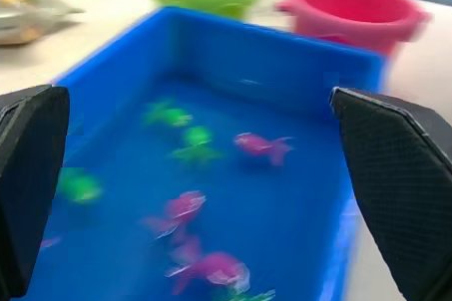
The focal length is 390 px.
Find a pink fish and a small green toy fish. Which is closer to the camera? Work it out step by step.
Pink fish: at (253, 145), depth ~ 29.0 cm
Small green toy fish: at (81, 186), depth ~ 25.5 cm
Depths: 25.5 < 29.0
Answer: small green toy fish
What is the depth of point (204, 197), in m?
0.25
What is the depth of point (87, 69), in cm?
26.0
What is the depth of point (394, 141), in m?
0.07
